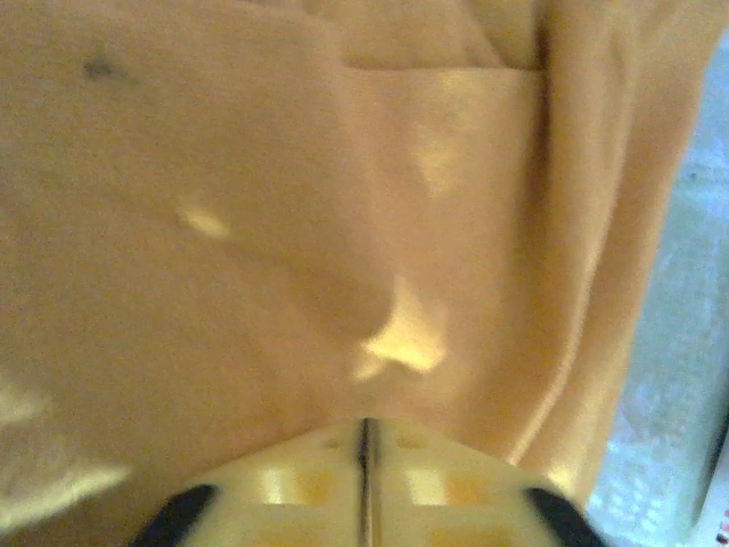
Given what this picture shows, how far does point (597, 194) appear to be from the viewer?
0.465 feet

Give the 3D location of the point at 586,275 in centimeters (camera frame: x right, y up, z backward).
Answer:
(6.6, -0.1, -13.3)

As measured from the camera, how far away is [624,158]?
16.5 cm

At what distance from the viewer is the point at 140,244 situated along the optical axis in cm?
7.2

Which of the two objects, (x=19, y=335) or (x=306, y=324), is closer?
(x=19, y=335)

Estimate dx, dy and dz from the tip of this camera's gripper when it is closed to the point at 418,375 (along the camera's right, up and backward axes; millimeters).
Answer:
(12, 5, -15)

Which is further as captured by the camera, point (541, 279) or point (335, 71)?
point (541, 279)

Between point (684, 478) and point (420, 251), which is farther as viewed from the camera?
point (684, 478)

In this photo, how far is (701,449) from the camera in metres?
0.327

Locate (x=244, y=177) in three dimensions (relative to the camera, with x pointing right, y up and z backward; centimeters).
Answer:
(-2.1, 1.7, -7.8)

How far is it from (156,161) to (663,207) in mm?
189

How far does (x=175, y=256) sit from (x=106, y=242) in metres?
0.011

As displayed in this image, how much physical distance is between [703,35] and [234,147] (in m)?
0.199

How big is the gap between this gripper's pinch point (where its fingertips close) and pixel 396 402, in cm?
1.4

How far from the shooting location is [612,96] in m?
0.145

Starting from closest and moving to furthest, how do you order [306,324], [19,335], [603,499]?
[19,335] < [306,324] < [603,499]

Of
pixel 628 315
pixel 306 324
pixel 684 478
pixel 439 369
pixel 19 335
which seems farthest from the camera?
pixel 684 478

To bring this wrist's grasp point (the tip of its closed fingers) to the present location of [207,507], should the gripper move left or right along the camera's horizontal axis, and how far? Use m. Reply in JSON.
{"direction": "left", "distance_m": 0.022}

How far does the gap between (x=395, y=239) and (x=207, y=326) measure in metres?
0.043

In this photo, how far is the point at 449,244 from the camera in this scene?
0.111m

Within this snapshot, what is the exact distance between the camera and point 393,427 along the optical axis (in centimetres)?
8.4

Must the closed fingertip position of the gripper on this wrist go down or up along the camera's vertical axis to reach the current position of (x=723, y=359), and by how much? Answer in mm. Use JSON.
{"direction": "down", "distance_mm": 31}

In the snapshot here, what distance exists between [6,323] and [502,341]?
4.48 inches

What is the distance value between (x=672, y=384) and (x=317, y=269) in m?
0.254

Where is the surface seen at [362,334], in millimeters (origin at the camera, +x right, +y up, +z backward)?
(0, -13, -98)

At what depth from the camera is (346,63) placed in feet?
0.286

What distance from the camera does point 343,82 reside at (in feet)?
0.279
